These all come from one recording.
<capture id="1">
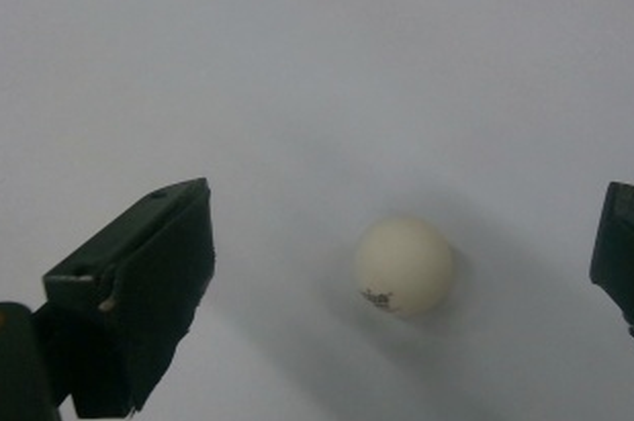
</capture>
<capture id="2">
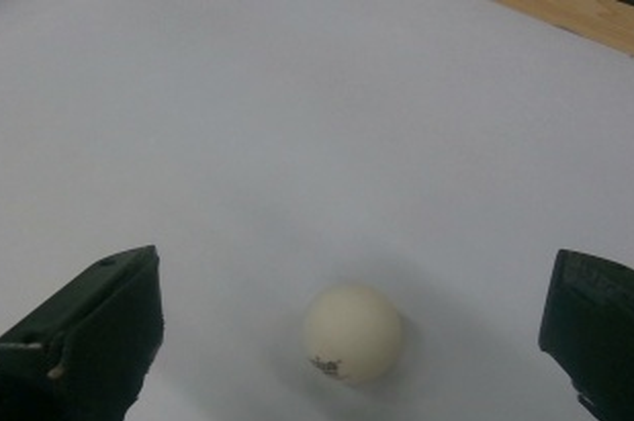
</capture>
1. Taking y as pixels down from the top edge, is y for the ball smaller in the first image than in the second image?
Yes.
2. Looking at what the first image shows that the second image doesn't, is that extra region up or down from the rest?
Down.
